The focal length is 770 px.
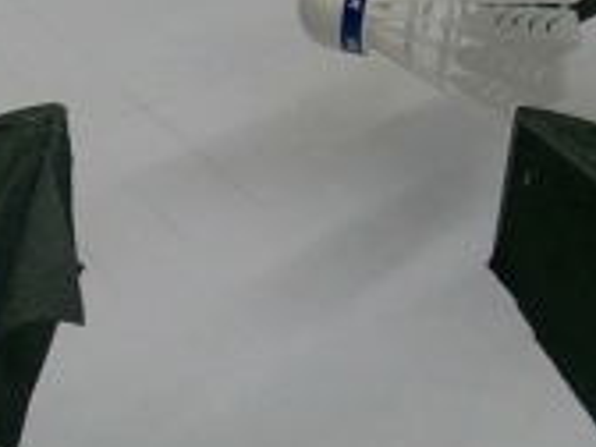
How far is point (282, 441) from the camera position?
8.22 inches

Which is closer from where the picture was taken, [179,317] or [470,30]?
[470,30]

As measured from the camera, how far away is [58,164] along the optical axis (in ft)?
0.34

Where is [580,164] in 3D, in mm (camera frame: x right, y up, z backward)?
(33, 7, -94)

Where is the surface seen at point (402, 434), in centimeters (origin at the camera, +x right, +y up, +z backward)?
(2.8, -5.8, -21.6)

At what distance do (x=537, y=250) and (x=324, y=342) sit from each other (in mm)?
137

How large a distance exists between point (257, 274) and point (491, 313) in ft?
0.25

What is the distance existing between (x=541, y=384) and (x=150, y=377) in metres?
0.12

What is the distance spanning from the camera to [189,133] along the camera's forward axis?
29.5 cm

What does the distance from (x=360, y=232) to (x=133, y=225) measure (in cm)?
7.8

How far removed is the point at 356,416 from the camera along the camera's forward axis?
217 millimetres

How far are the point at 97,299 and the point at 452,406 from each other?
0.361ft

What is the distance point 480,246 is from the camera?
272mm

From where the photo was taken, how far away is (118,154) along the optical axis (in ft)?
0.92

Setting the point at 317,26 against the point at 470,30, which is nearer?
the point at 470,30

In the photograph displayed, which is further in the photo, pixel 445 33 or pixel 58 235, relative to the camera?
pixel 445 33

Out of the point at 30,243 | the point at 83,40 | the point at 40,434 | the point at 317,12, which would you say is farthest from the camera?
the point at 83,40

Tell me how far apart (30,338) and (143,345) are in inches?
5.30

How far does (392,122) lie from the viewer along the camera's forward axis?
1.035 feet

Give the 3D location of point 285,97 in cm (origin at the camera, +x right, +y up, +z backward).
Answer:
(-0.6, 5.2, -31.9)

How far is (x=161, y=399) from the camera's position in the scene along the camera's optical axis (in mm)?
213

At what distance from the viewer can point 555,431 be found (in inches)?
8.78

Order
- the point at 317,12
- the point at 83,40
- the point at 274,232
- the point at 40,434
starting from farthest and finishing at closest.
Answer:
1. the point at 83,40
2. the point at 274,232
3. the point at 317,12
4. the point at 40,434
